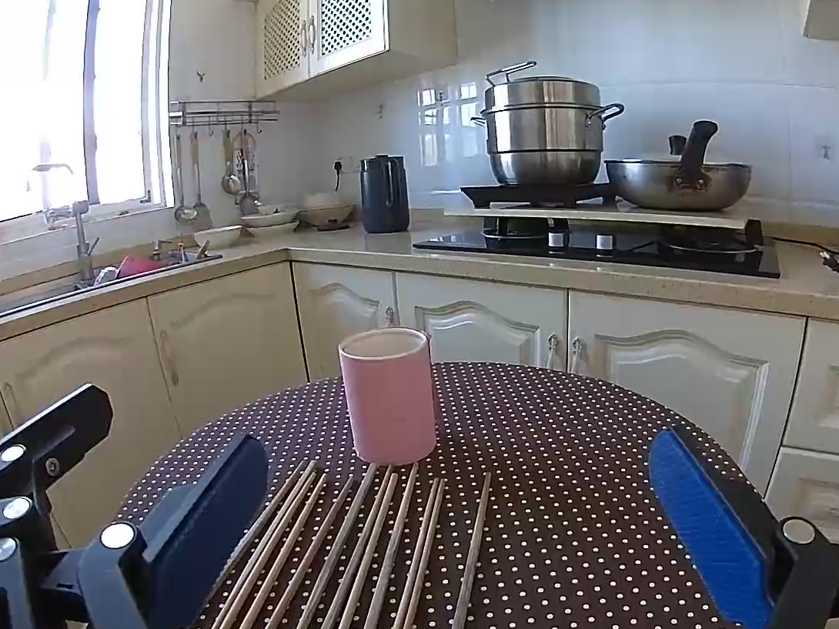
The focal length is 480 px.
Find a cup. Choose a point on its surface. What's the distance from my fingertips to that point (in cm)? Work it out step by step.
Where the fingertips would meet: pixel (464, 430), depth: about 12.9 cm
Cup: pixel (386, 365), depth: about 39.6 cm
Ahead = object depth - fingertip depth = 39.6 - 12.9 = 26.7 cm
Right of the fingertips: about -6.4 cm
Down from the fingertips: about 1.9 cm
Total distance = sqrt(ahead^2 + right^2 + down^2) = sqrt(26.7^2 + (-6.4)^2 + 1.9^2) = 27.5 cm
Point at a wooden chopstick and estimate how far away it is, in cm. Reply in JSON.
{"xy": [479, 522], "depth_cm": 33.6}
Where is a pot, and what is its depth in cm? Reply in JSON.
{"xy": [543, 125], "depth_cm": 96.6}
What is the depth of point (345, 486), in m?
0.38
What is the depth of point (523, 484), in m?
0.38
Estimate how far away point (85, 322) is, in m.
0.81
